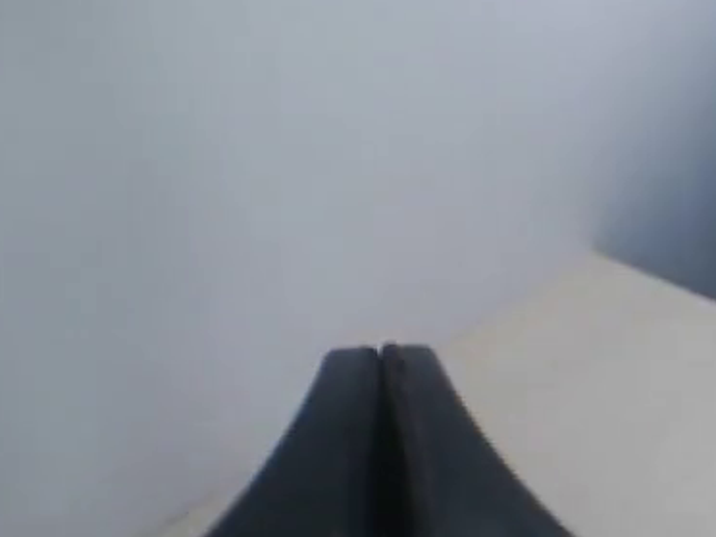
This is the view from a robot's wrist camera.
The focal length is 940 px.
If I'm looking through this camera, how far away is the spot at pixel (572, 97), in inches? It's roughly 42.1 in from the lens.
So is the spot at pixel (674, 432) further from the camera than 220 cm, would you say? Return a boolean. False
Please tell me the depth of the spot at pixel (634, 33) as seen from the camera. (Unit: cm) Its depth is about 110.4 cm.
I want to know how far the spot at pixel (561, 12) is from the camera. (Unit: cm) The depth is 99.5 cm.
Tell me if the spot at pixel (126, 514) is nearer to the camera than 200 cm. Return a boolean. True
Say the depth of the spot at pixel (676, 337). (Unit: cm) It's about 107.7 cm away.
